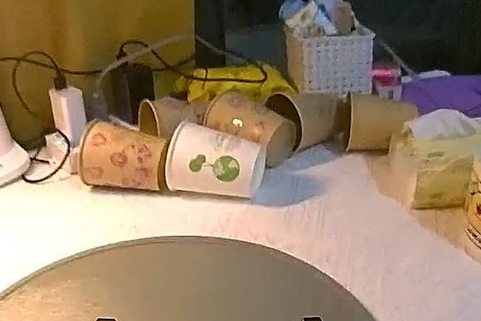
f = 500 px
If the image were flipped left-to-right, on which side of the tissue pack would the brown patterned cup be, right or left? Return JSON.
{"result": "right"}

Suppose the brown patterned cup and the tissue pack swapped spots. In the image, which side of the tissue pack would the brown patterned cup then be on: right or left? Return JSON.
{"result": "right"}

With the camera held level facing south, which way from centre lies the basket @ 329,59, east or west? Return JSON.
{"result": "west"}

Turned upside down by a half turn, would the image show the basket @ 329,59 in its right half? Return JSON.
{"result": "no"}

